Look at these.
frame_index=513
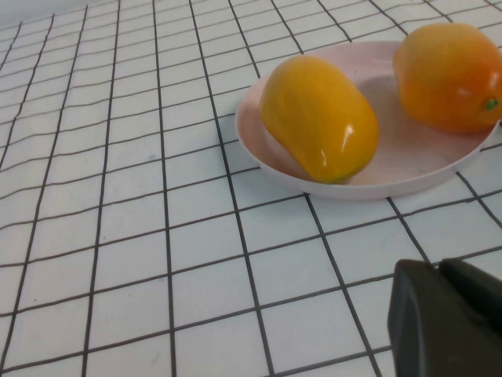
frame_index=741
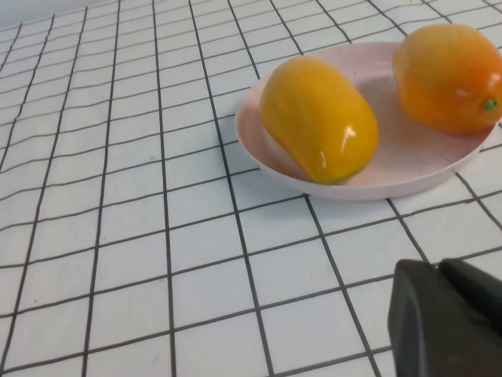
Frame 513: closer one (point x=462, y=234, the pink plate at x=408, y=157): point x=462, y=234
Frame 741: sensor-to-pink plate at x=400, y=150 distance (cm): 33
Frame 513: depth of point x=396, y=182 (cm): 28
